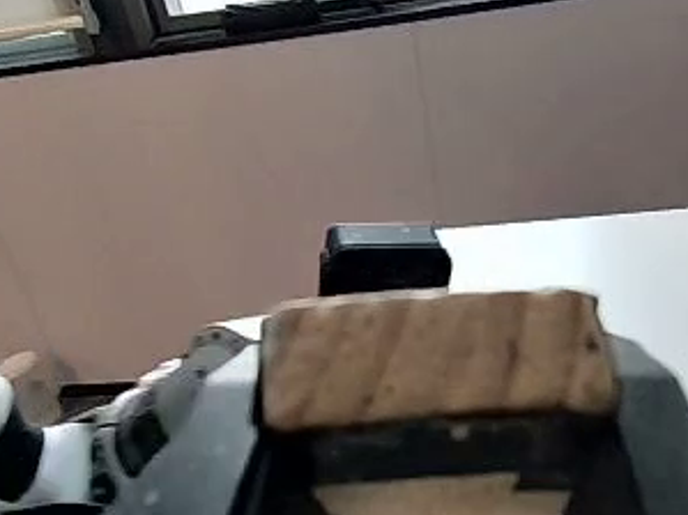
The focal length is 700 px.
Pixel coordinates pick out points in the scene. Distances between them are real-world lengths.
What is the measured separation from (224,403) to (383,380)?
17 mm

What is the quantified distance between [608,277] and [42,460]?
546 millimetres

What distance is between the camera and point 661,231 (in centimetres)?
78.5

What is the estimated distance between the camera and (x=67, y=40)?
165.1 cm

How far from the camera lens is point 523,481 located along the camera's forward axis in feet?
0.249

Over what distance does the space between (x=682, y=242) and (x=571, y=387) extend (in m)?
0.772

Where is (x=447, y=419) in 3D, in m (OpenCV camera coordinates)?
(0.010, 0.017, 0.070)

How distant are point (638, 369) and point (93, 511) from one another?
1.260ft

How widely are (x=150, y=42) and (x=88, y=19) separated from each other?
131 mm

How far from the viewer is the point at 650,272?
0.705 metres

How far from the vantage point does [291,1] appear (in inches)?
58.59

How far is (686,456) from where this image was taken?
6.1 centimetres

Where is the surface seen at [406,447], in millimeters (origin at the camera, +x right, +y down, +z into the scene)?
(6, 20, 72)

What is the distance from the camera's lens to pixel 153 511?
66mm

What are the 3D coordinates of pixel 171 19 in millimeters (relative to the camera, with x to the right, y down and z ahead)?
(-361, -513, 1643)

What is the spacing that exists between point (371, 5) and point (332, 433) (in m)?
1.507

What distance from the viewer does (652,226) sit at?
2.630 ft

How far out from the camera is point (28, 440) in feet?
1.314
